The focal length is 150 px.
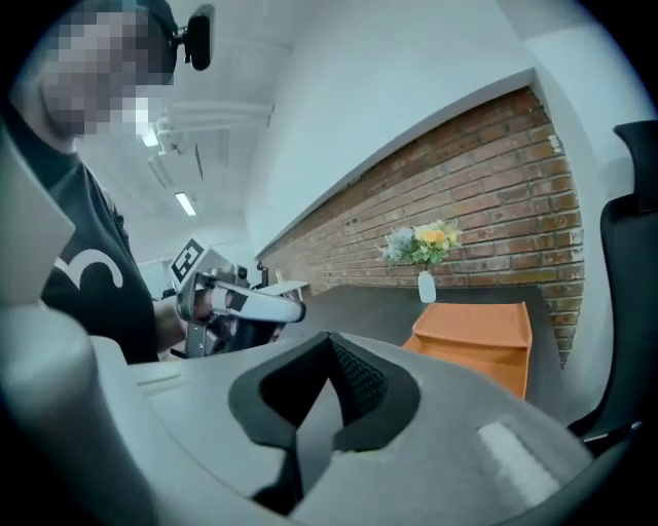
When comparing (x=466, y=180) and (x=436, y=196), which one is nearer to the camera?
(x=466, y=180)

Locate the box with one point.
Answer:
(477, 335)

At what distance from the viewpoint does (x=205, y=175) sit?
7.433 ft

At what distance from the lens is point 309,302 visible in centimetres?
99.2

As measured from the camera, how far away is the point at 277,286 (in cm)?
205.5

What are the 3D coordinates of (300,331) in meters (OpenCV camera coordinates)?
(-0.124, 0.297, 0.619)

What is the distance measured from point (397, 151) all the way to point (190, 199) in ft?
13.344

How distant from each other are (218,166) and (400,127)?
313.9cm

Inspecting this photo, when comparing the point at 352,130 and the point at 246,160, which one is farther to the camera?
the point at 246,160

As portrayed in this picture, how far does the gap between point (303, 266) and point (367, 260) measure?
0.986m

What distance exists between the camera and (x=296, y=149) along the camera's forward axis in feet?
3.535

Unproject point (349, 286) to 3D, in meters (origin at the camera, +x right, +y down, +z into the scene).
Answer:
(0.140, 0.185, 1.130)

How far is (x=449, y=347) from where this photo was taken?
25.7cm

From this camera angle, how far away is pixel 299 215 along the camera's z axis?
1307 millimetres

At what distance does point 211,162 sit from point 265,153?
4.439 feet

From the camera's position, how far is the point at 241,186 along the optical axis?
306.7cm

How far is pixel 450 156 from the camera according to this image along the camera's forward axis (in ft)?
1.461

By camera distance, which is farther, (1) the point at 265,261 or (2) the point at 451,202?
(1) the point at 265,261
